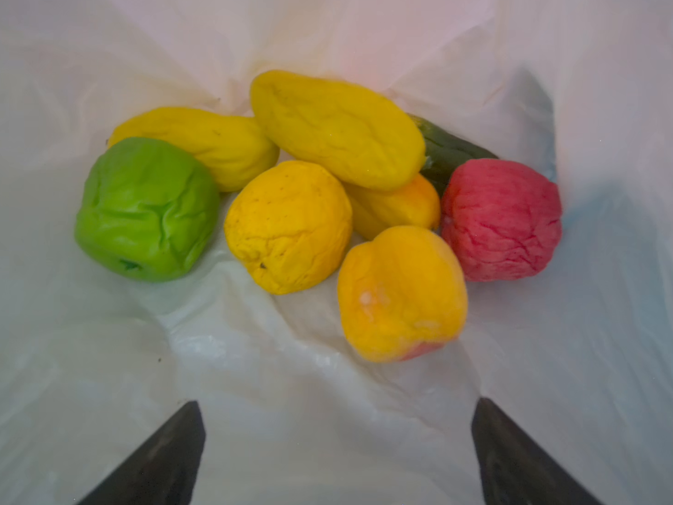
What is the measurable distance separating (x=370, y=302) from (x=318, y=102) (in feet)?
0.350

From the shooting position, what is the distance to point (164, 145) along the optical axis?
183mm

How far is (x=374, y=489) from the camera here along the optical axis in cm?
15.0

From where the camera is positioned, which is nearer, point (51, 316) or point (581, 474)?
point (581, 474)

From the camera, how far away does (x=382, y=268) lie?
5.81 inches

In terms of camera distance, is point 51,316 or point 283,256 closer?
point 283,256

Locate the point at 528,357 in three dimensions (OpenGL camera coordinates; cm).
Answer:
(11.4, -5.8, -18.7)

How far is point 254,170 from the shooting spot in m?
0.224

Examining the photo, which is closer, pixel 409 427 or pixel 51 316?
pixel 409 427

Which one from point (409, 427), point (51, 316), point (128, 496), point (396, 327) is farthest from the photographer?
point (51, 316)

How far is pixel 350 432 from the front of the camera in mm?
162

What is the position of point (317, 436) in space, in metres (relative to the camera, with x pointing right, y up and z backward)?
(-0.010, -0.087, -0.161)

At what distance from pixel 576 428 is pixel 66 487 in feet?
0.827

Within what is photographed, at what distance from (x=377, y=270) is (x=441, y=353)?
74 millimetres

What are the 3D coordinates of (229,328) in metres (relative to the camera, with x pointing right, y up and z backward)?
(-0.064, -0.042, -0.186)

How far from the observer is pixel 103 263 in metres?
0.175

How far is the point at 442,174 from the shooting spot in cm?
22.2

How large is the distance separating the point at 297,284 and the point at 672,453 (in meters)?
0.213

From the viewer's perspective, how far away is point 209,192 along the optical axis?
19.3cm

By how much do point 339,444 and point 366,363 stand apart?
0.133 ft

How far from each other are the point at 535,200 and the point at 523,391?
0.101 metres

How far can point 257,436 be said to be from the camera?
0.523 ft

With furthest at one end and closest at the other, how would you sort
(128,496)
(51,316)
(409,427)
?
1. (51,316)
2. (409,427)
3. (128,496)
